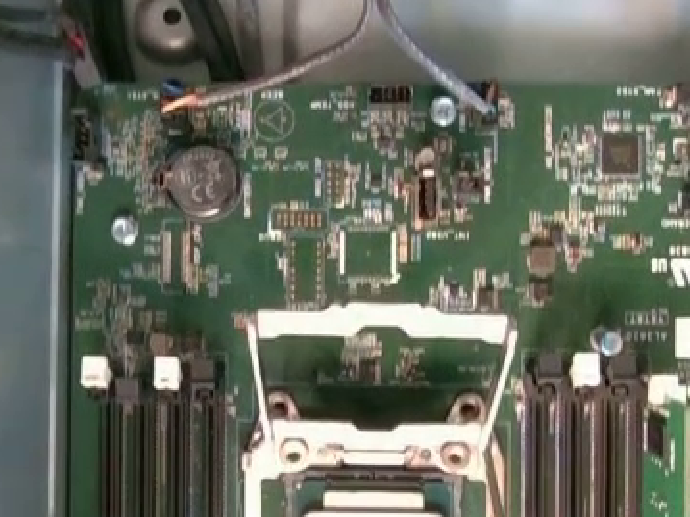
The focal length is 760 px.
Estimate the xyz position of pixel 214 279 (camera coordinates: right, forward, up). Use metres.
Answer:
(-0.039, 0.226, -0.006)

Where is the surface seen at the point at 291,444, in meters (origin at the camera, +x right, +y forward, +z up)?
(-0.015, 0.217, -0.053)

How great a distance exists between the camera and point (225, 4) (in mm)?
245

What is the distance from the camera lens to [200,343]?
8.86 inches

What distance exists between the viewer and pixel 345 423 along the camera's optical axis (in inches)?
8.28

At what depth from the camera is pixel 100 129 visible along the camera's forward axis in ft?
0.740

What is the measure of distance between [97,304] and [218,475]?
0.062 meters

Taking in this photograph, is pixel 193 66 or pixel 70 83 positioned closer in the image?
pixel 70 83

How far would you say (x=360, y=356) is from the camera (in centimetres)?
22.5

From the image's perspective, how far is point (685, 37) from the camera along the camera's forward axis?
238 millimetres

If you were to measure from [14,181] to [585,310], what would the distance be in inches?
6.40

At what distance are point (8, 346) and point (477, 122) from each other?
5.64 inches

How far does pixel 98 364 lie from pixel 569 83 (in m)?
0.157

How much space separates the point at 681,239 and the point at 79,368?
18.2cm

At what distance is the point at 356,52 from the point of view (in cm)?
23.9

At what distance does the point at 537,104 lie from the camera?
0.225 meters

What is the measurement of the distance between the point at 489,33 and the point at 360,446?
13.3 centimetres

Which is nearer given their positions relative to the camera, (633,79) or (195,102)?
(195,102)

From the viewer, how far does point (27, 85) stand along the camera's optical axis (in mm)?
202

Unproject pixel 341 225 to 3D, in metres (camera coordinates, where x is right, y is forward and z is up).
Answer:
(-0.001, 0.225, 0.010)

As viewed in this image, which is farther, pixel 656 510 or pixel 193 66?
pixel 193 66
